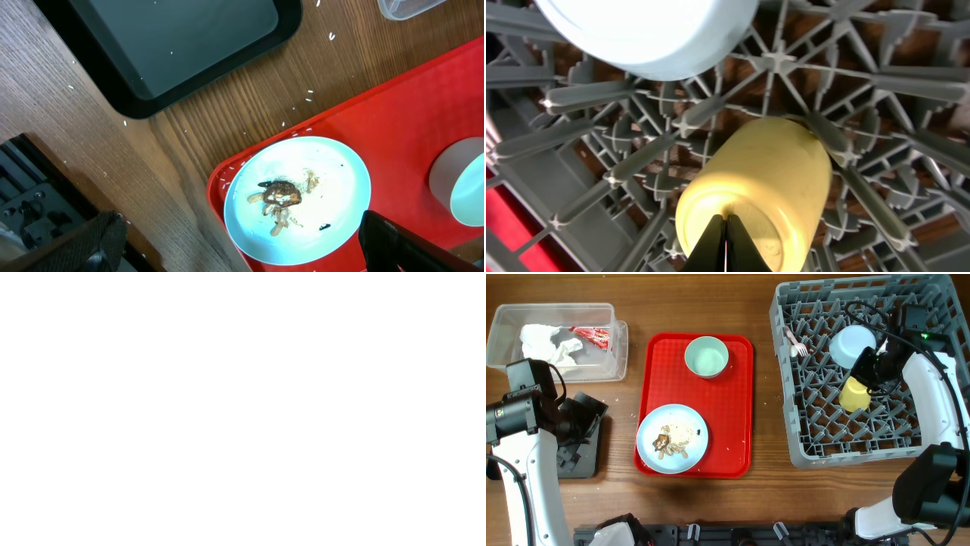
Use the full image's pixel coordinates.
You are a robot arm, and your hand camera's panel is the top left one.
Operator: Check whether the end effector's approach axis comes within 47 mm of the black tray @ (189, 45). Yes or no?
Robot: no
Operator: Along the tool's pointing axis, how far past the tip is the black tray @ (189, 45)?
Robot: 187 mm
